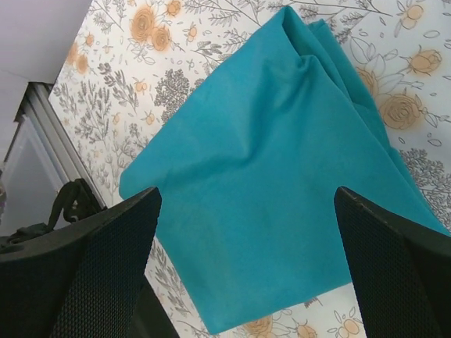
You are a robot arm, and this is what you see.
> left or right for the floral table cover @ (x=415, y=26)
Right.
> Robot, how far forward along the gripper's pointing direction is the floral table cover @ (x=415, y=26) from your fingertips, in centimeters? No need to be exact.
14cm.
